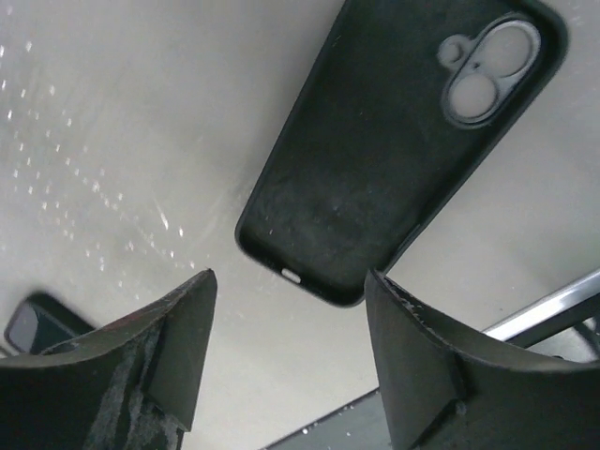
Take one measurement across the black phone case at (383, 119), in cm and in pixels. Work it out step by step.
Physical size ≈ 7.7 cm
Endpoints: (316, 63), (461, 184)
Size in the image = √((461 - 316)² + (184 - 63)²) = 189 px
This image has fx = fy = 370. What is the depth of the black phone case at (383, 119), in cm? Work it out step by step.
Distance from the camera = focal length · physical size / size in the image = 370 · 7.7 / 189 = 15.1 cm
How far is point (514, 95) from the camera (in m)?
0.13
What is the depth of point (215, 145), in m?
0.18
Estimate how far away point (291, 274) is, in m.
0.20
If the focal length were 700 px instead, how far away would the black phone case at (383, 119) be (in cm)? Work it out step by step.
Distance from the camera = focal length · physical size / size in the image = 700 · 7.7 / 189 = 28.5 cm
